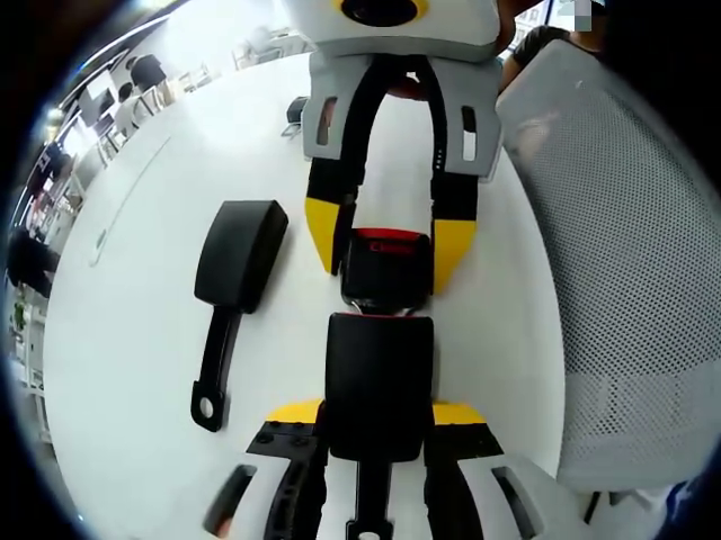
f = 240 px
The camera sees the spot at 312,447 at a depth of 6.4 centimetres.
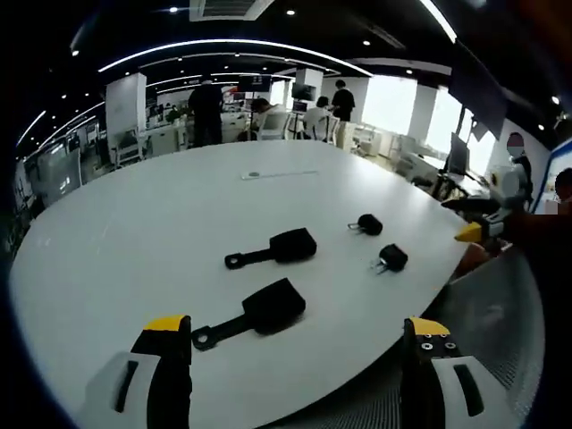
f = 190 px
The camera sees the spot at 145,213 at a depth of 41.4 centimetres.
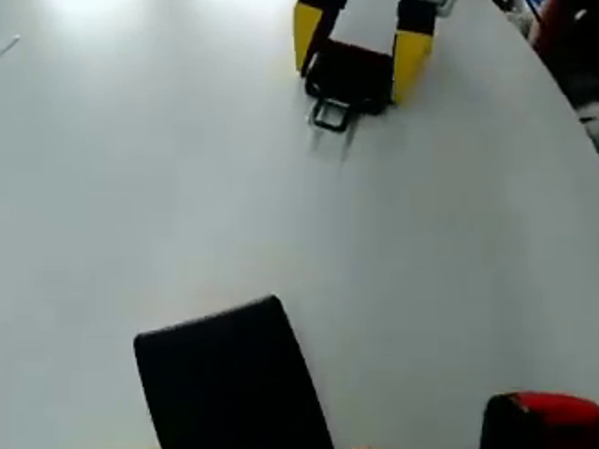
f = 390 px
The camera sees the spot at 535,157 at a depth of 23.1 centimetres.
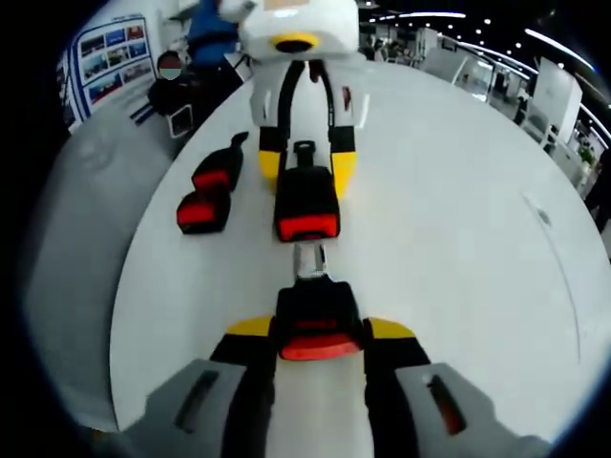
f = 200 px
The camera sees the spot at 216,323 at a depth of 13.2 centimetres.
